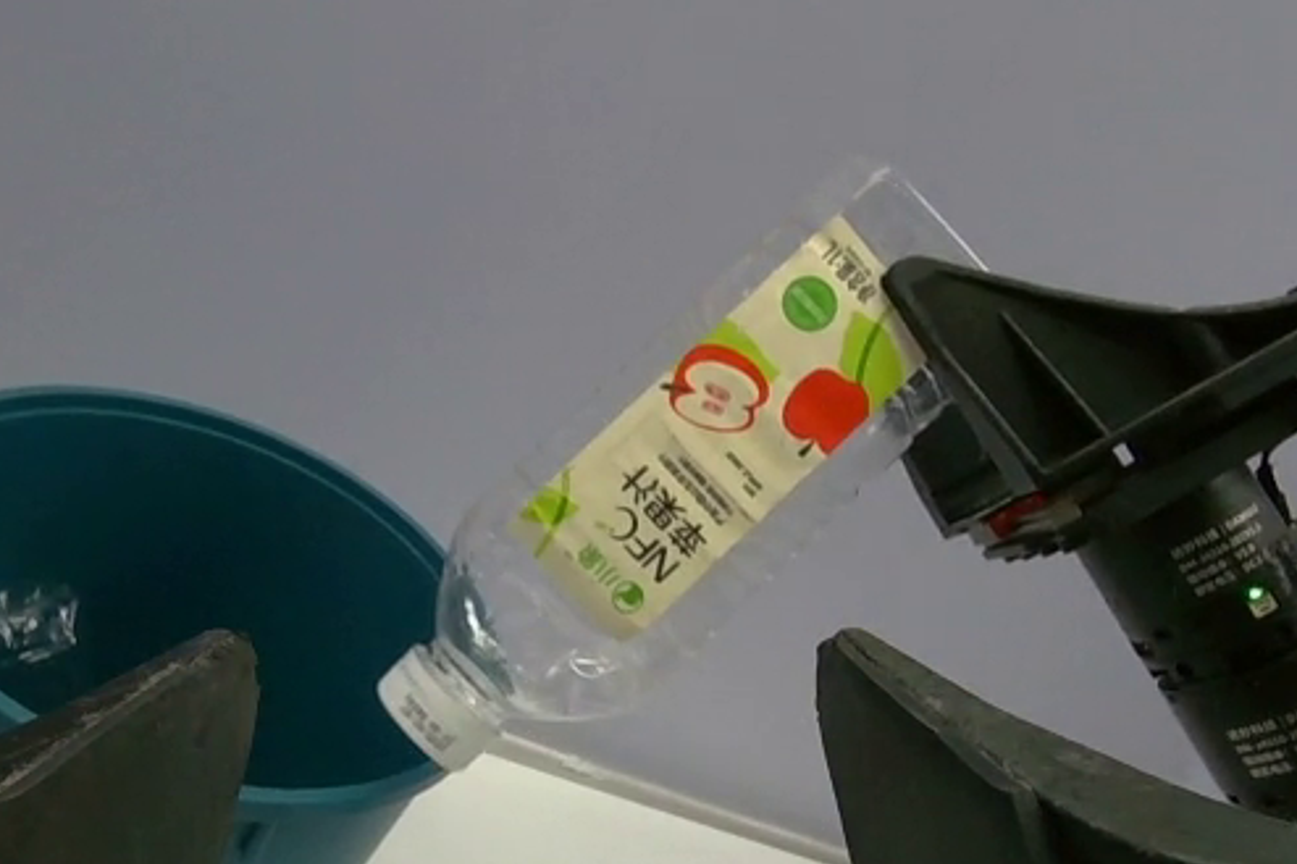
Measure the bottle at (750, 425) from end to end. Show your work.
True span ≈ 22.1 cm
Endpoints: (410, 736), (957, 237)
Apparent span = √((957 − 410)² + (736 − 237)²) = 740 px
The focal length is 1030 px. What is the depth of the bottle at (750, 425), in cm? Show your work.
Distance from the camera = focal length × true span ÷ apparent span = 1030 × 22.1 ÷ 740 = 30.8 cm
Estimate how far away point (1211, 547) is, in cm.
29.4
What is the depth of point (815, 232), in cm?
29.9
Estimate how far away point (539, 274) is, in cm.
67.4
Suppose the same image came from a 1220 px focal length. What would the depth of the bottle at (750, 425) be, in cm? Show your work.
Distance from the camera = focal length × true span ÷ apparent span = 1220 × 22.1 ÷ 740 = 36.4 cm
